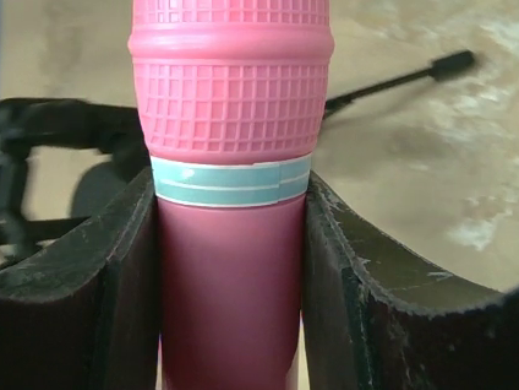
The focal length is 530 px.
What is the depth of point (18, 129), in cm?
18.8
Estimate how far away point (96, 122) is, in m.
0.207
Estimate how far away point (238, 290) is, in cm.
10.9
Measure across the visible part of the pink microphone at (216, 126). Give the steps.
Actual span ~ 3.7 cm
Endpoints: (143, 126), (318, 126)
Span in the image = 318 - 143 = 175 px
